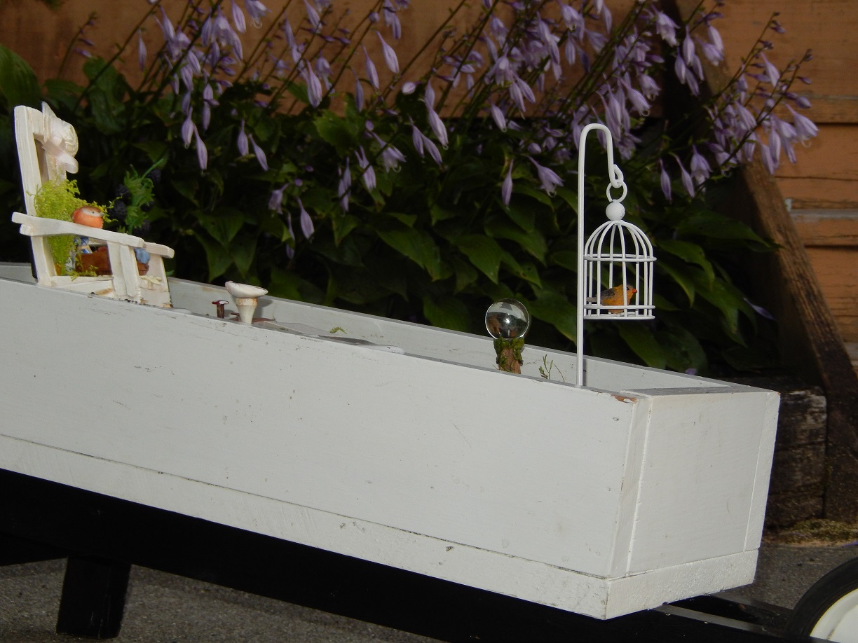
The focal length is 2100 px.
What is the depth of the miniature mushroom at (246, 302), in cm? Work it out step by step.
Endpoints: (246, 284), (246, 323)
True size ≈ 2.2 cm
Apparent size = 323 - 284 = 39 px
Depth = focal length · true size / apparent size = 2100 · 2.2 / 39 = 118.5 cm
